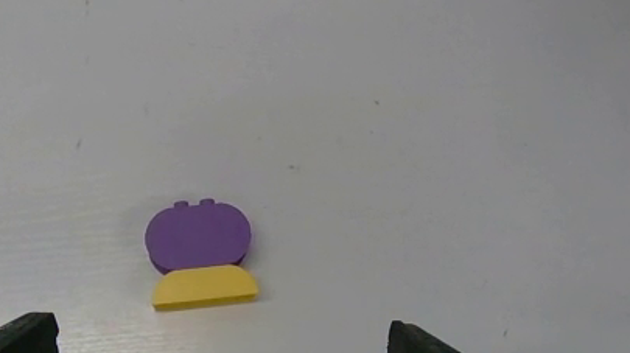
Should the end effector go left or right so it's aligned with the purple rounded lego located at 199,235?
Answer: Left
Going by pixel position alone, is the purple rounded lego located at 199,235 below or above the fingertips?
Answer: Above
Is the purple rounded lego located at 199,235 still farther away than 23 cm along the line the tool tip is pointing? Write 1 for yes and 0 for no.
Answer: 0
